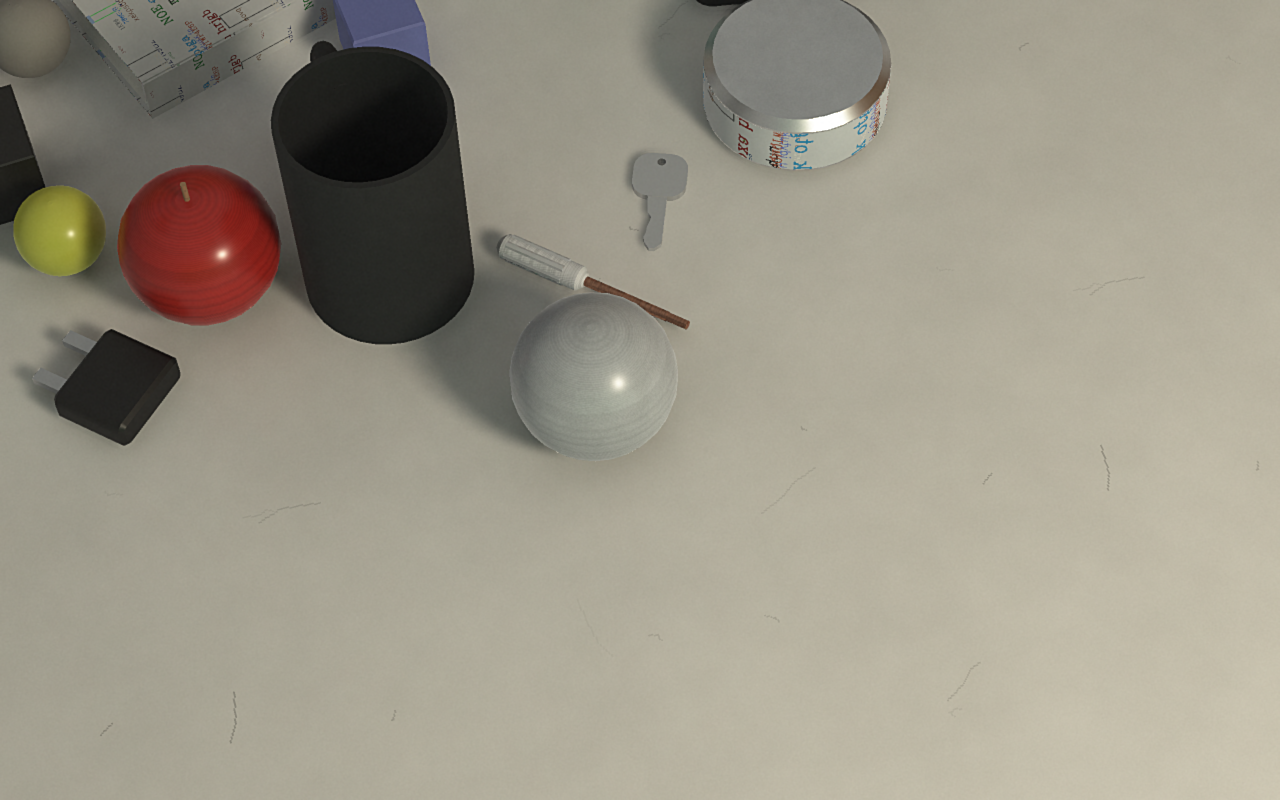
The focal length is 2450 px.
How far would I have to move to get from the can at (796, 82) to the screwdriver at (568, 273) in a straight line in millimeters? Reply in plain English.
Answer:
It's about 136 millimetres.
What's the depth of the screwdriver at (568, 273) in this frame in millimeters? Reply in plain English.
Answer:
Looks like 1069 millimetres.
How far do you reckon the ball at (59, 230) is from the charger at (112, 384) in millimeters? Reply in plain English.
Answer:
Straight line: 75 millimetres.
what depth is the spot at (328, 226) at
I need it in millimeters. Reply in plain English.
Answer:
999 millimetres from the camera.
Estimate how far from the lens the charger at (112, 384) is. I need it in millimeters. Reply in plain English.
Answer:
About 1036 millimetres.
Give the depth of the can at (796, 82) relative to the camera. I need it in millimeters. Reply in plain English.
Answer:
Estimated at 1096 millimetres.
